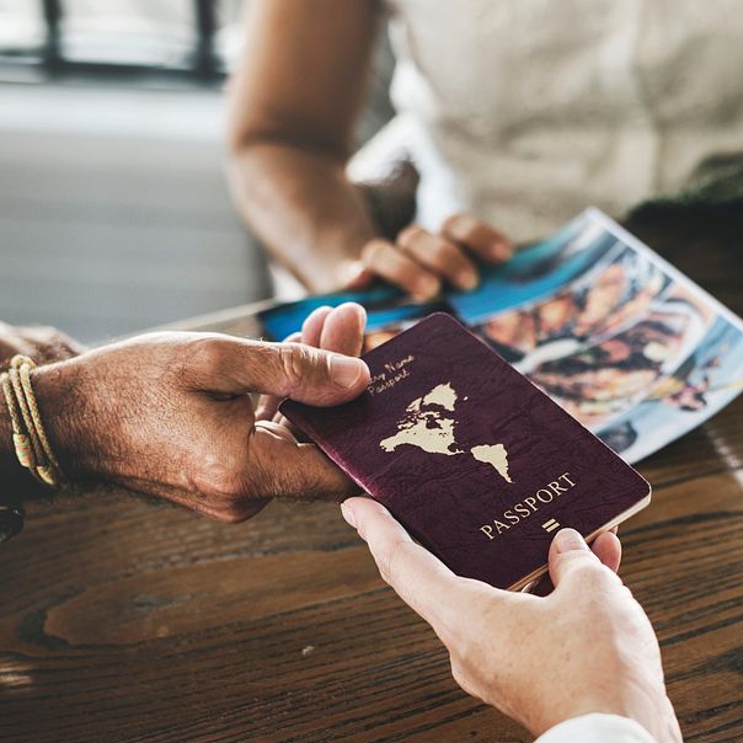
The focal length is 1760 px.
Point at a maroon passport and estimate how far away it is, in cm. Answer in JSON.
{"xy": [471, 455], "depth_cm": 68.1}
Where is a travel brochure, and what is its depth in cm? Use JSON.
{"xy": [589, 331], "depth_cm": 82.7}
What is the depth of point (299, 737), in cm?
65.6
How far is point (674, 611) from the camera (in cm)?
70.1
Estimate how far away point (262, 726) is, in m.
0.660
